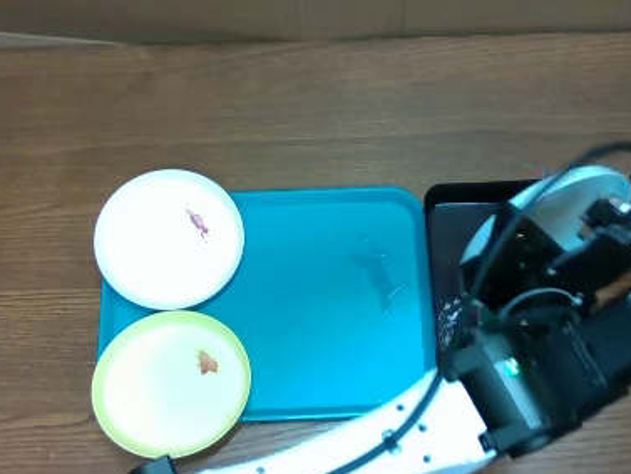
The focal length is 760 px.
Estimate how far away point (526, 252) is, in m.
0.57
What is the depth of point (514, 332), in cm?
48.6
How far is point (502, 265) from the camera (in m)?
0.58
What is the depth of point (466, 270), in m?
0.59
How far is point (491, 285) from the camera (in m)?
0.59
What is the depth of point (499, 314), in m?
0.59
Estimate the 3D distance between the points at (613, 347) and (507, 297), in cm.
11.3
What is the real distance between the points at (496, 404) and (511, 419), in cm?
1.2
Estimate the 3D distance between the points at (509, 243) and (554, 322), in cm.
6.8
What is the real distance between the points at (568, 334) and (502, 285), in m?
0.10
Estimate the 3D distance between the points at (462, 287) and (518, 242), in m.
0.06
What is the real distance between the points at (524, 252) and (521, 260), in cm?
0.9
